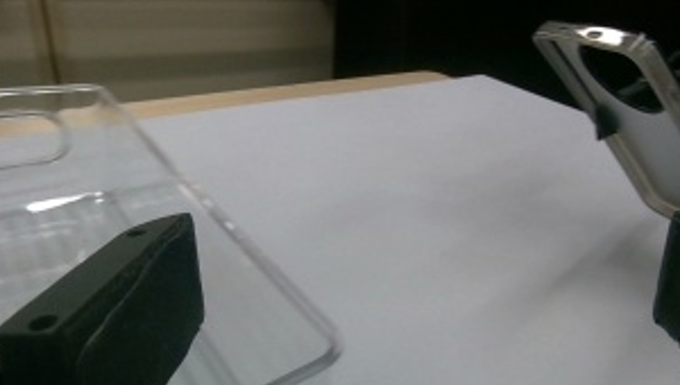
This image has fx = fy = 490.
The camera sees the spot at <80, 118> at a depth of 11.9 inches.
In this image, the depth of the spot at <388, 16> is roughly 62.5 inches.
The camera depth at the spot at <576, 207> is 15.2 inches.
